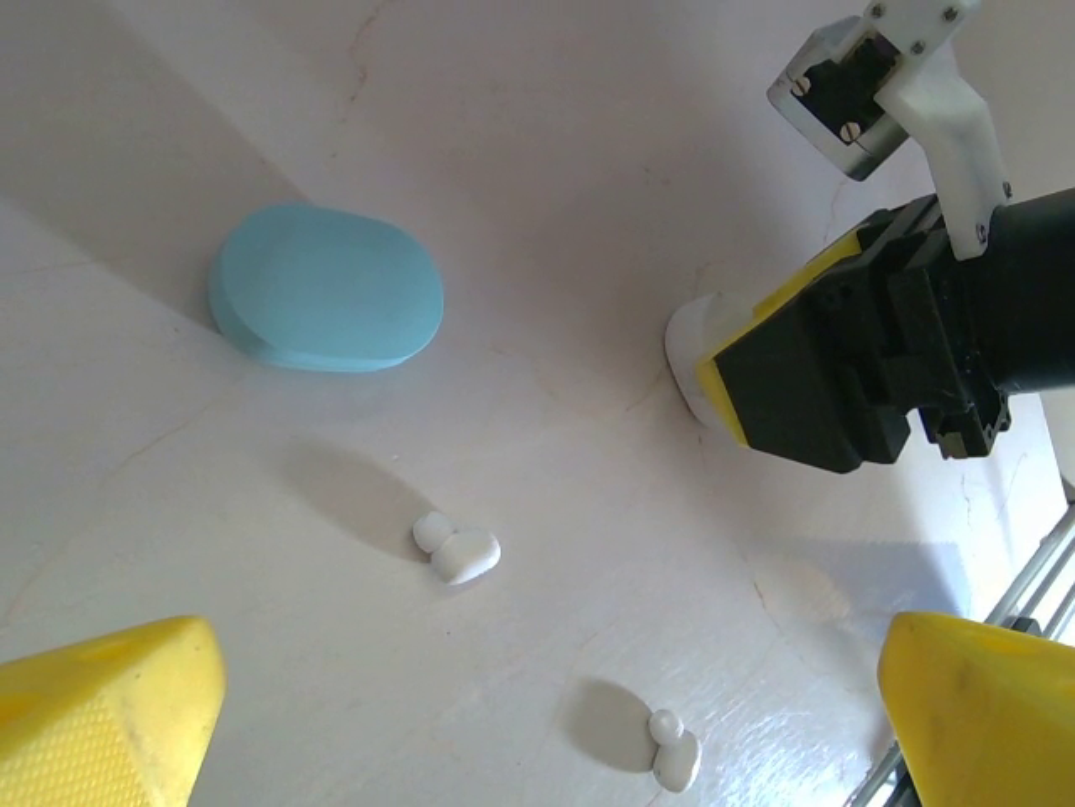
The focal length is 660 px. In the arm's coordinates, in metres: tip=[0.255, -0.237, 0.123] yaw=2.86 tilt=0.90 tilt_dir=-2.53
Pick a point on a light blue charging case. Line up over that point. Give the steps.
Light blue charging case: at (330, 286)
Spot straight below the gripper: (301, 601)
Offset right in the picture ≈ -0.006 m (measured parallel to the ground, though from here the point appears right of the landing spot)
Offset up in the picture ≈ 0.078 m
Picture right, in the arm's axes = (cos(yaw), sin(yaw)) = (cos(2.86), sin(2.86)) = (-0.961, 0.278)
Picture up, in the arm's axes = (-sin(yaw), cos(yaw)) = (-0.278, -0.961)
Move = offset right × picture right + offset up × picture up = -0.006 × (-0.961, 0.278) + 0.078 × (-0.278, -0.961) = (-0.016, -0.077) m
New position = tip + move = (0.255, -0.237) + (-0.016, -0.077) = (0.239, -0.314) m
Distance to move = √((-0.016)² + (-0.077)²) = 0.079 m
Lined up before the move (within 0.02 m)? 0.079 ≥ 0.02, so no
